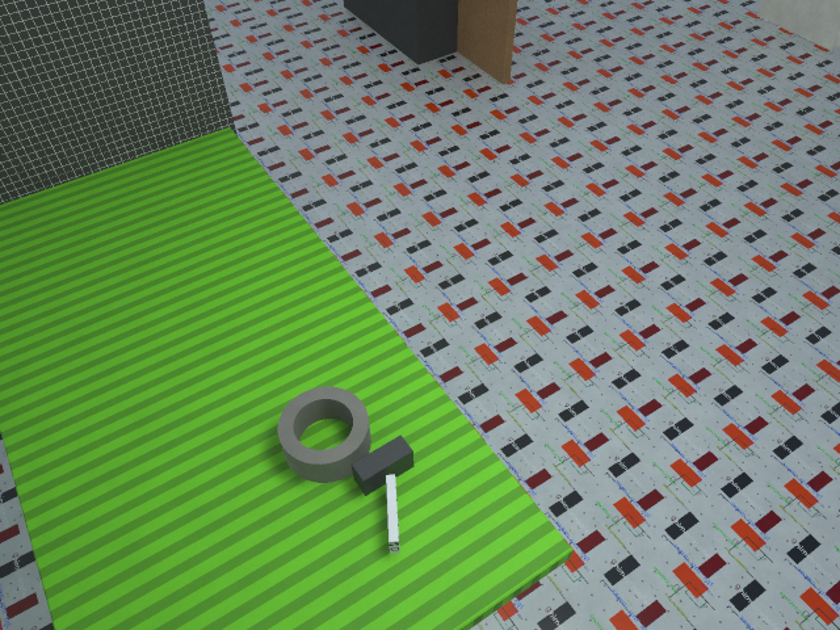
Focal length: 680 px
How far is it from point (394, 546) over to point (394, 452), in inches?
4.5 inches

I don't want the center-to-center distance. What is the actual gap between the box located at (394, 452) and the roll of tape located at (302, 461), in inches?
0.3 inches

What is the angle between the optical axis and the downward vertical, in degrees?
41 degrees

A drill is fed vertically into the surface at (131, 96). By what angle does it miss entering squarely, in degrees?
90 degrees

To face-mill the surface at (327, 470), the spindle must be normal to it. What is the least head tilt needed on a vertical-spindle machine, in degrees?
89 degrees

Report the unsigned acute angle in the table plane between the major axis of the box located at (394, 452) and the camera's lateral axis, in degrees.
34 degrees

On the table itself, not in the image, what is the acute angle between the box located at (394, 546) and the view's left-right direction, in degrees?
86 degrees

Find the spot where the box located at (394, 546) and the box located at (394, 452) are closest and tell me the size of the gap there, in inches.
0.2 inches

